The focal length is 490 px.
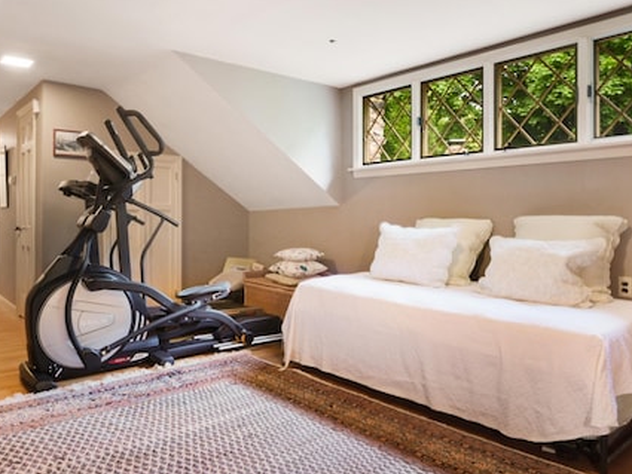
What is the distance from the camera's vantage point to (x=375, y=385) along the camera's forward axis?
2802 mm

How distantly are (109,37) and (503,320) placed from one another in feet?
9.96

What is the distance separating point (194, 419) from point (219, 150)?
9.54 feet

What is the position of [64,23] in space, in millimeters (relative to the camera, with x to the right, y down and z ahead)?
(-1607, -1369, 2960)

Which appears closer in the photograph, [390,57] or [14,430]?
[14,430]

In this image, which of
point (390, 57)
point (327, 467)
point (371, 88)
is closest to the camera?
point (327, 467)

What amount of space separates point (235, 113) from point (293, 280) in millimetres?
1515

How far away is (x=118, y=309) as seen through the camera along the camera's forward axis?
3105 mm

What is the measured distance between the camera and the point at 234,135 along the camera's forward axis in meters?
4.34

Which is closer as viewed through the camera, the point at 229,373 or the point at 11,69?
the point at 229,373

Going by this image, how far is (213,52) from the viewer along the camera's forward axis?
3568 millimetres

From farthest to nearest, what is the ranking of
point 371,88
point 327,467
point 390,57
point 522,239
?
point 371,88 > point 390,57 > point 522,239 > point 327,467

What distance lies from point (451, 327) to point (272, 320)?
186 centimetres

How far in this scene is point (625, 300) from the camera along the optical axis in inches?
108

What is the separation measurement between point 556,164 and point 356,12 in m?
1.58

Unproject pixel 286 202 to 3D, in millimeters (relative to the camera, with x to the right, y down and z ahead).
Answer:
(-318, -364, 5080)

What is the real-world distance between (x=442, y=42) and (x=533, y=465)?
8.55 ft

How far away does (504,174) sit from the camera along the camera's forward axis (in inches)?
135

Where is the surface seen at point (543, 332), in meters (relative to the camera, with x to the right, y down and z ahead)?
(0.96, 0.40, 2.14)

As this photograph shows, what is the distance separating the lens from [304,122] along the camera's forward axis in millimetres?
4302

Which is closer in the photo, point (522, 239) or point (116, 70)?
point (522, 239)

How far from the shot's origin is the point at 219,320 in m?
3.60

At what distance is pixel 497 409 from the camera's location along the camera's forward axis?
2260mm
